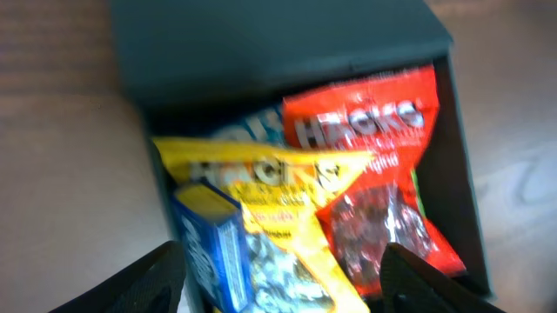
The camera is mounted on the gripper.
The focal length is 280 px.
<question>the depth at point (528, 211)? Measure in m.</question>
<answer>~0.325 meters</answer>
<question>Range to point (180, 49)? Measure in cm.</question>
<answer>~13.7 centimeters</answer>
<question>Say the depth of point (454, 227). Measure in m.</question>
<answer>~0.207 meters</answer>
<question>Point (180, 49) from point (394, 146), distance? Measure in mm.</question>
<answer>~145 millimeters</answer>
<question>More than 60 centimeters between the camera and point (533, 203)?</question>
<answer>no</answer>
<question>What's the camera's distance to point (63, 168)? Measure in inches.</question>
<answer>~7.3 inches</answer>
